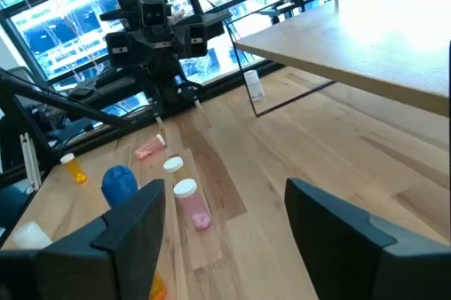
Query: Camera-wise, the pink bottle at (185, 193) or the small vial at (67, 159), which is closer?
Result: The pink bottle.
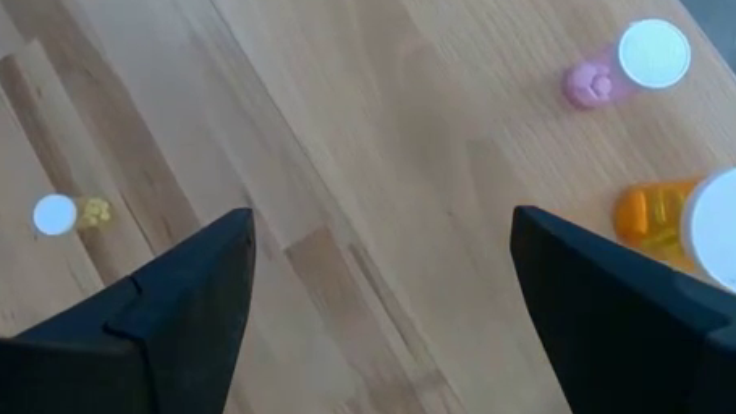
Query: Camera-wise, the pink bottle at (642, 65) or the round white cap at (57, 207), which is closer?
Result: The pink bottle.
